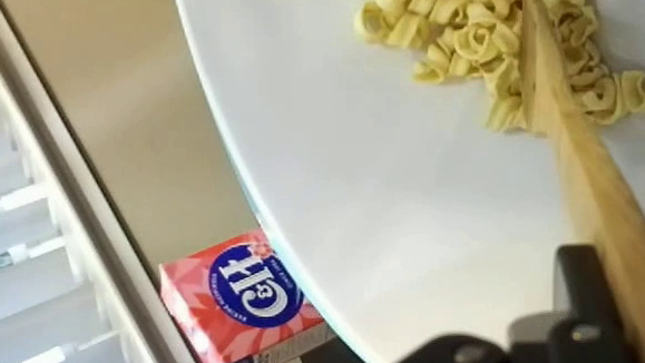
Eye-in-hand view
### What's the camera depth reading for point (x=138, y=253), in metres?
1.11 m.

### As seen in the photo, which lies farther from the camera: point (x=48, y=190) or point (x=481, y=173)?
Point (x=48, y=190).

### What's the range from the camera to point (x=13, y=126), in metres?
1.20 m.

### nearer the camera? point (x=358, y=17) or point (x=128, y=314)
Point (x=358, y=17).

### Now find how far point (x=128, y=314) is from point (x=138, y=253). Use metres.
0.09 m.

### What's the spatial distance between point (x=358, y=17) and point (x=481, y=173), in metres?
0.10 m.

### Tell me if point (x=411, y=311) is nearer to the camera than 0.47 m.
Yes.

